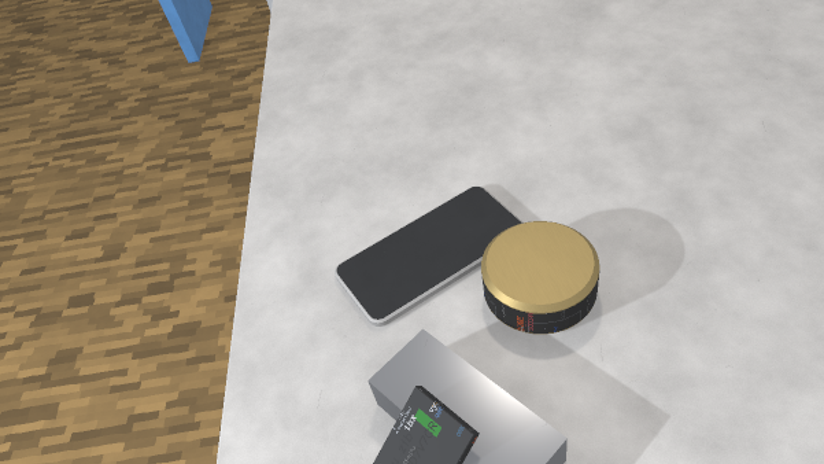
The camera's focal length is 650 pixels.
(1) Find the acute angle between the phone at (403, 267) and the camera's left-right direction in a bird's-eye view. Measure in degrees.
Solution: 33
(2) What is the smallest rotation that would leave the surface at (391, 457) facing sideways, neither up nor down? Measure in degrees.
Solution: 52
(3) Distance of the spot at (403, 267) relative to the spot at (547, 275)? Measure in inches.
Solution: 4.7
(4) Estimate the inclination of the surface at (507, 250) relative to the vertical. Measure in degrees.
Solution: 90
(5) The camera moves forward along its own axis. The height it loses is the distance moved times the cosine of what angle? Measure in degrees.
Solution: 43
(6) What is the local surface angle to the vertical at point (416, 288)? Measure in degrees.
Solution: 89
